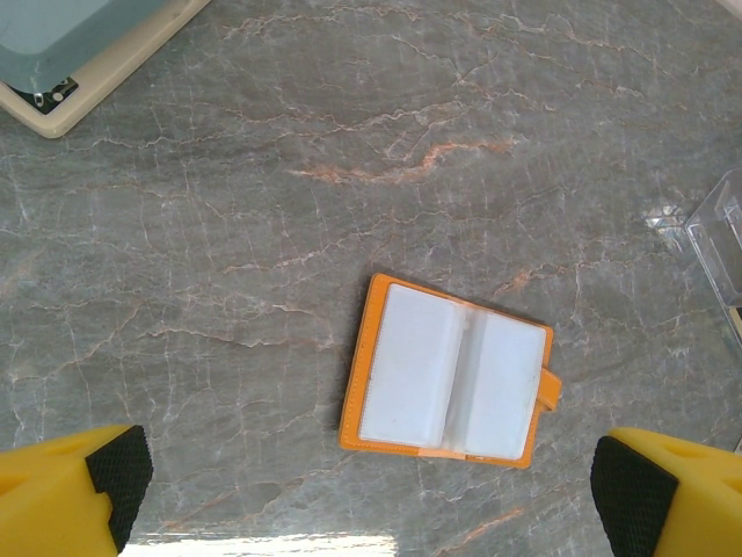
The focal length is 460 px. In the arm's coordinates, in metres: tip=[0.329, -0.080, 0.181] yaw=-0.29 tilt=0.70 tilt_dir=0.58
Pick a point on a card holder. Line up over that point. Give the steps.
Card holder: at (450, 371)
Where the gripper would land: (223, 362)
Error right in the picture ≈ 0.142 m
Error up in the picture ≈ -0.013 m
Picture right, in the arm's axes = (cos(yaw), sin(yaw)) = (cos(-0.29), sin(-0.29)) = (0.958, -0.286)
Picture up, in the arm's axes = (-sin(yaw), cos(yaw)) = (0.286, 0.958)
Move = error right × picture right + error up × picture up = 0.142 × (0.958, -0.286) + (-0.013) × (0.286, 0.958) = (0.132, -0.053) m
Target = tip + move = (0.329, -0.080) + (0.132, -0.053) = (0.461, -0.133) m
Length of the move = √(0.132² + (-0.053)²) = 0.142 m
Lined up to begin with (within 0.02 m)? 0.142 ≥ 0.02, so no
